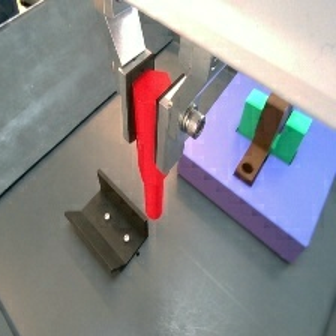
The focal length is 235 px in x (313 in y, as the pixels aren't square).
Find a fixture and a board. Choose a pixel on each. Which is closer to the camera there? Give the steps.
Fixture: at (108, 225), depth ≈ 42.6 cm
Board: at (275, 203), depth ≈ 37.3 cm
Depths: 37.3 < 42.6
Answer: board
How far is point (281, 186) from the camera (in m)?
0.386
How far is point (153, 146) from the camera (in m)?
0.140
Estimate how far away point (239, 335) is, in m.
0.342
